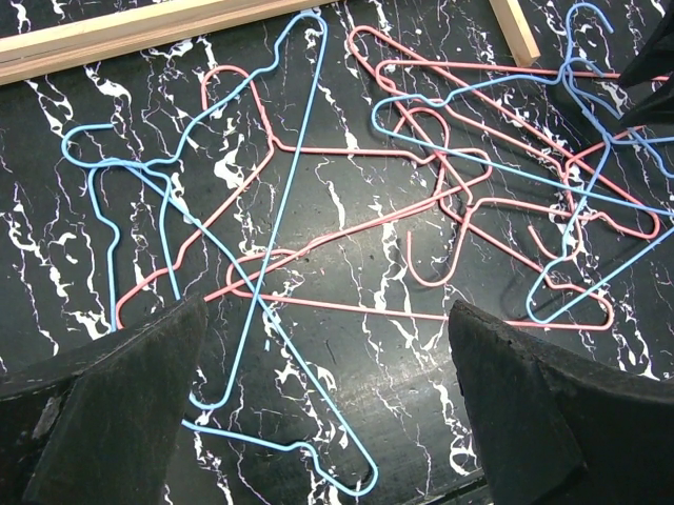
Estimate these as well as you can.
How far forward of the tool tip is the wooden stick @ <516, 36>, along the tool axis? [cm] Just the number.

39.0

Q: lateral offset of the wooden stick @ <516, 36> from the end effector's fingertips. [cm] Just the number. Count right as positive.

20.3

